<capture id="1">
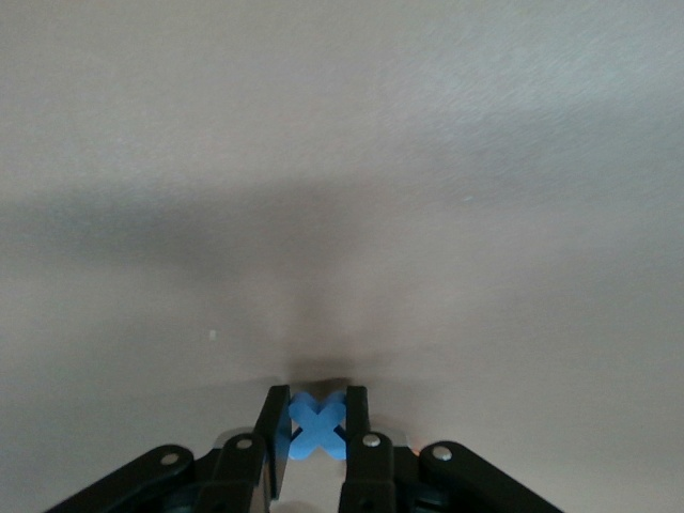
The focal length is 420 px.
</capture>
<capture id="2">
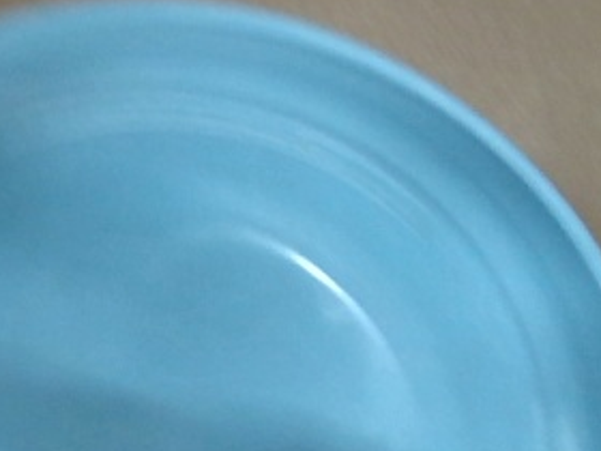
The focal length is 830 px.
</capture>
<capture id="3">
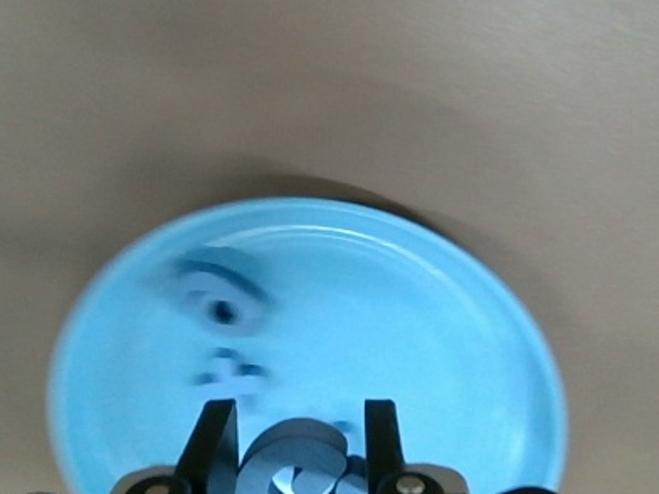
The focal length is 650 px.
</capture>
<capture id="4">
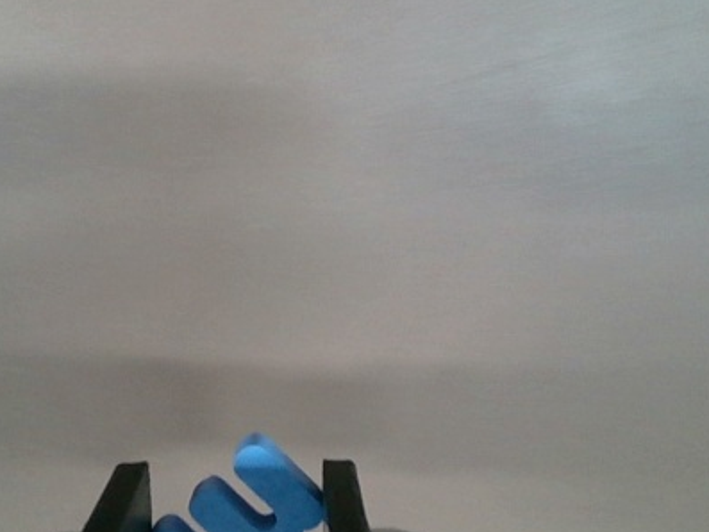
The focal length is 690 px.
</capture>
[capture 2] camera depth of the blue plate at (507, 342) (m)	0.170
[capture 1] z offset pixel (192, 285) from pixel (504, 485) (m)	0.062
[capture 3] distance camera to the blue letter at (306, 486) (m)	0.156
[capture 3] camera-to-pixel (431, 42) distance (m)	0.220
